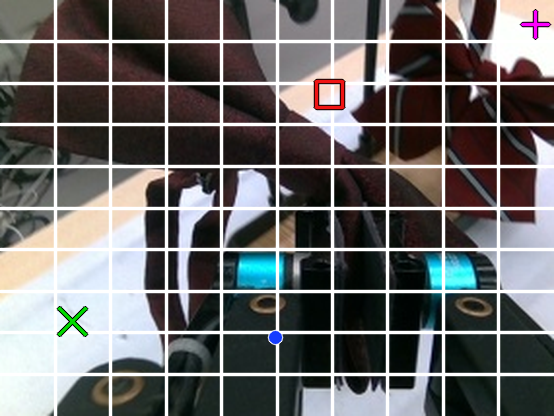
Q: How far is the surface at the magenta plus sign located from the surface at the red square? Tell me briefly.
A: Straight line: 0.247 m.
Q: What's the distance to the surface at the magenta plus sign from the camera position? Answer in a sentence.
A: It's 0.453 m away.
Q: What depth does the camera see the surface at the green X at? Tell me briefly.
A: Depth: 0.304 m.
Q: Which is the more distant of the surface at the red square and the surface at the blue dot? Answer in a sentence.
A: That's the surface at the red square.
